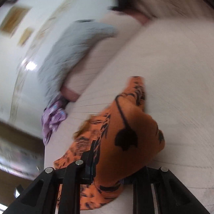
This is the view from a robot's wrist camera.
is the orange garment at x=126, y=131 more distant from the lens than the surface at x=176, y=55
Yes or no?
no
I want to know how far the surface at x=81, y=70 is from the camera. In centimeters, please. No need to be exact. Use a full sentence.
In this image, the depth of the surface at x=81, y=70 is roughly 56 centimeters.
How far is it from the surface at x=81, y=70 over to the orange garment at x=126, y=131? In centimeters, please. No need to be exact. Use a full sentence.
The vector from the surface at x=81, y=70 to the orange garment at x=126, y=131 has a length of 59 centimeters.
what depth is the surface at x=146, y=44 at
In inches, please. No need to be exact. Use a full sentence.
The range from the camera to the surface at x=146, y=44 is 14 inches.
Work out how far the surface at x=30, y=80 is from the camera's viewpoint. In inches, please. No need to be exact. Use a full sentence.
The camera sees the surface at x=30, y=80 at a depth of 30 inches.
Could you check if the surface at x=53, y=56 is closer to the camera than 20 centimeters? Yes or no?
no
